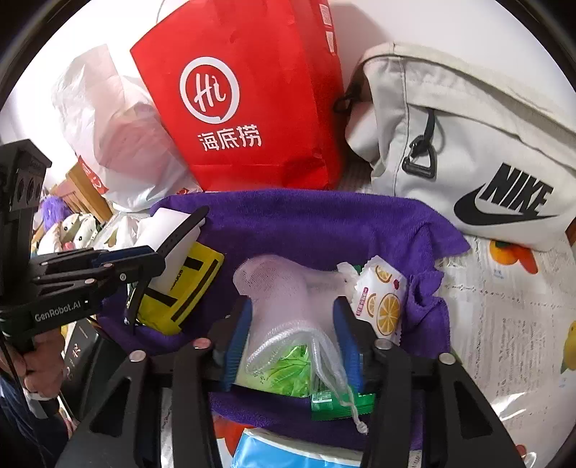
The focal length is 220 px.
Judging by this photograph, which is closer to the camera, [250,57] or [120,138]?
[250,57]

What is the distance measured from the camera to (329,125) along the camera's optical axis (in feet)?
0.690

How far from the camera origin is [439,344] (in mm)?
115

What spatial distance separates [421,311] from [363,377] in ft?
0.294

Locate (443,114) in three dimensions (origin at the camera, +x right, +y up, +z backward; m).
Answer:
(0.127, 0.109, -0.130)

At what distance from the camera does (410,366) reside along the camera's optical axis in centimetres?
6.1

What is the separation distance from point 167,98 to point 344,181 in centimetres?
26.4

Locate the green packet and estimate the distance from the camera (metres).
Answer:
(288, 374), 0.125 metres

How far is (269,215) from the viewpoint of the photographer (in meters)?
0.251

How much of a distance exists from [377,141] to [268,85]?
12.2 cm

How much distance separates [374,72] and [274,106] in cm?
10.1

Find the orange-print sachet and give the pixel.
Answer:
(382,306)

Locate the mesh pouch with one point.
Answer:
(288, 299)

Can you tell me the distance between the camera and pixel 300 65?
0.144 metres

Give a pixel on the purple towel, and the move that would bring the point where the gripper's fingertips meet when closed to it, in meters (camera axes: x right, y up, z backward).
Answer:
(306, 223), offset (0.014, 0.059, -0.109)

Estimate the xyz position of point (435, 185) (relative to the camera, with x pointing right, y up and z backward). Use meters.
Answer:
(0.132, 0.054, -0.168)

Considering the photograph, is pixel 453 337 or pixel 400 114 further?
pixel 400 114

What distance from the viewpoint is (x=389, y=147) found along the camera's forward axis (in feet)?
0.630

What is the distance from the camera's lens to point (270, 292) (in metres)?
0.143

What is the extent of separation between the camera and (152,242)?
17.9 centimetres

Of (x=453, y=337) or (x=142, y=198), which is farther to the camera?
(x=142, y=198)
